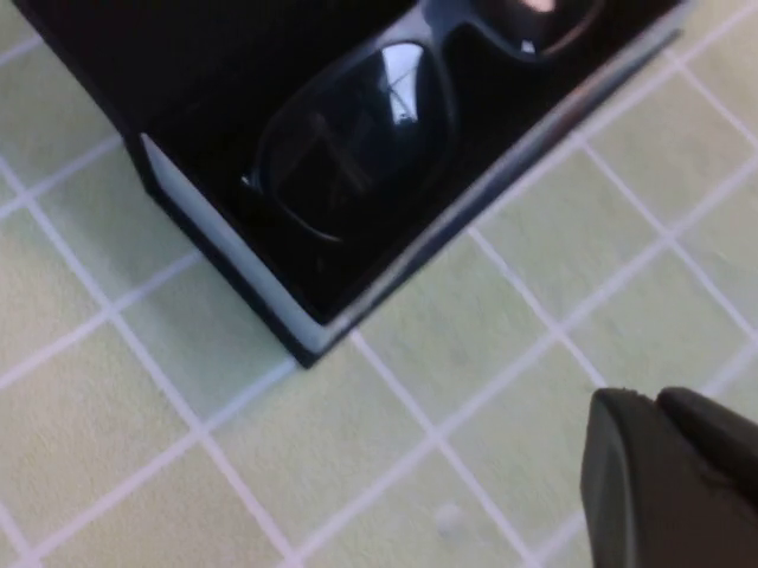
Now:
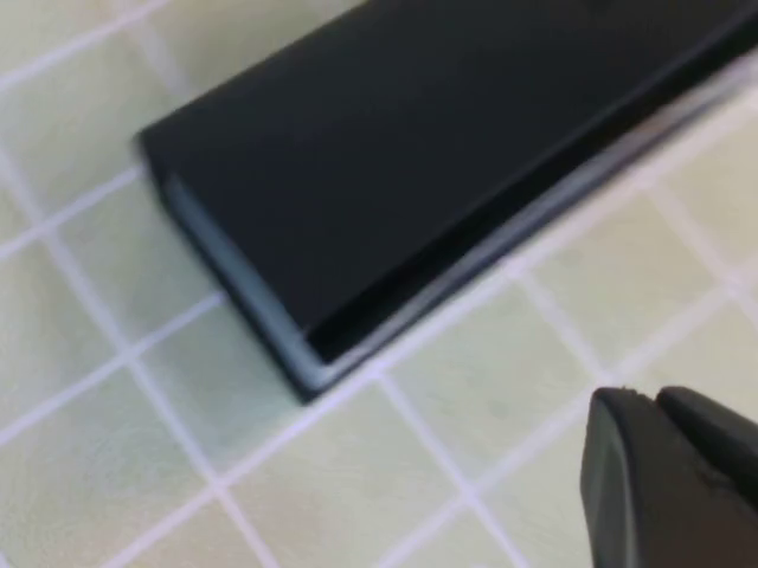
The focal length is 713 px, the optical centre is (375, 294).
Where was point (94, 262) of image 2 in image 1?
[76, 224]
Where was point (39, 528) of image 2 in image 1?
[32, 471]
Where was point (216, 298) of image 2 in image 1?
[192, 257]
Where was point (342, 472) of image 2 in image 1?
[315, 416]
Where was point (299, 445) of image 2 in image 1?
[274, 392]
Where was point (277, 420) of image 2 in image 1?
[254, 369]
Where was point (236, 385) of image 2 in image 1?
[214, 337]
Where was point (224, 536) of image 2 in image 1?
[206, 476]
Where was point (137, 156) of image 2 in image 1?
[116, 124]
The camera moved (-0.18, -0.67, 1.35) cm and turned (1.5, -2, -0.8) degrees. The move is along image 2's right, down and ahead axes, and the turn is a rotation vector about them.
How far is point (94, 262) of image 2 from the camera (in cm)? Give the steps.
In image 1: (76, 224)
Lens distortion: small
With the camera's turn undone = (76, 224) rotated by (-1.5, 2, 0.8) degrees = (106, 240)
Shift in y = 240 - 262 = -22 px
Pixels from centre = 240 - 294 = -54 px
Depth = (focal length × move down - pixels from centre × move ahead) / shift = (713 × (-0.67) - (-54) × 1.35) / (-22) = (-477.71 - (-72.9)) / (-22) = -404.81 / (-22) = 18.4 cm
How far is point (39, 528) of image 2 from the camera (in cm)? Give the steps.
In image 1: (32, 471)
Lens distortion: small
With the camera's turn undone = (32, 471) rotated by (-1.5, 2, 0.8) degrees = (57, 483)
Shift in y = 483 - 528 = -45 px
Pixels from centre = 483 - 294 = 189 px
Depth = (focal length × move down - pixels from centre × move ahead) / shift = (713 × (-0.67) - 189 × 1.35) / (-45) = (-477.71 - 255.15) / (-45) = -732.86 / (-45) = 16.3 cm
